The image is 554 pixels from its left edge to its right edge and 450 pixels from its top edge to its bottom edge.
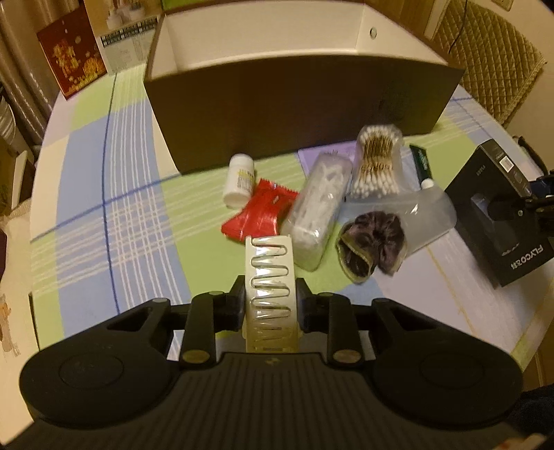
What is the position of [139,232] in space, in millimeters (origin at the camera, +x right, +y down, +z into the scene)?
(-129, 12, 229)

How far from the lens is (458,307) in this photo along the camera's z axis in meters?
0.19

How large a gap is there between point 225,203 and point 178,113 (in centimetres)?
9.3

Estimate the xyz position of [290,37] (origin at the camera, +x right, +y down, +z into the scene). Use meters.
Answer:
(0.033, -0.315, 0.364)

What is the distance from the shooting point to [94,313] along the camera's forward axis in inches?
7.38

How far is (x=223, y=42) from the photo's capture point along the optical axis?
1.128 feet

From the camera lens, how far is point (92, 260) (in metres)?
0.21

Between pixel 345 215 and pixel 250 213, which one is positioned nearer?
pixel 250 213

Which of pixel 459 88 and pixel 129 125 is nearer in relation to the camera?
pixel 129 125

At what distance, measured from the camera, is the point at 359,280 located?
0.20 metres

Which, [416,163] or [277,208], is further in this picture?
[416,163]

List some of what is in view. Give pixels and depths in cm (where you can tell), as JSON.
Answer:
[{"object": "clear plastic cup", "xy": [416, 215]}, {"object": "checked tablecloth", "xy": [114, 208], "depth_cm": 24.1}, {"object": "brown box", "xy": [298, 114], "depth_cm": 22.9}]

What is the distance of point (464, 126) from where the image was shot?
12.74 inches

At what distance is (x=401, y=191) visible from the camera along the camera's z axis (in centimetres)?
20.7

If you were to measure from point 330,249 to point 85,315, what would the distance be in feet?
0.79

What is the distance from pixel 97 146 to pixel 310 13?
0.39 metres

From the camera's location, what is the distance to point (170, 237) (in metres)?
0.23

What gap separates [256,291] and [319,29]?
1.453ft
